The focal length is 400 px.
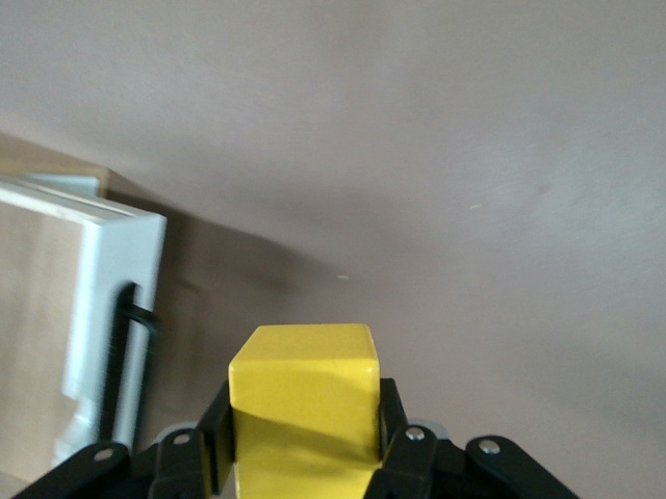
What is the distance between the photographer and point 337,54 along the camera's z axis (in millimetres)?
411

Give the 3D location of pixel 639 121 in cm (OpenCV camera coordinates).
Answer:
(27.5, -11.8, 36.1)

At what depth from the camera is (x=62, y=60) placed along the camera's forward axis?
0.479 meters

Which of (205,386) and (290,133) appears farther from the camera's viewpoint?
(205,386)

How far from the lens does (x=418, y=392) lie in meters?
0.436

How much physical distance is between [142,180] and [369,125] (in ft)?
0.908

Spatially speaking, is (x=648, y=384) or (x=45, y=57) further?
(x=45, y=57)

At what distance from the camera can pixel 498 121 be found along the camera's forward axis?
15.19 inches

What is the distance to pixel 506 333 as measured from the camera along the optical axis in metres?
0.409

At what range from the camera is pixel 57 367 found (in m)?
0.388

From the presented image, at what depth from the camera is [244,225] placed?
45.6cm

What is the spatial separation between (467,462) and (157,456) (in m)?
0.083

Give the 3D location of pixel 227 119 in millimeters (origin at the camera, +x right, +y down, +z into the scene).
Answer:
(-120, -147, 445)

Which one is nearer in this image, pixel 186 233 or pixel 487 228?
pixel 487 228

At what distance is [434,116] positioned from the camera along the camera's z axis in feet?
1.306

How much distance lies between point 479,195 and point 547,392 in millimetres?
212

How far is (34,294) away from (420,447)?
410mm
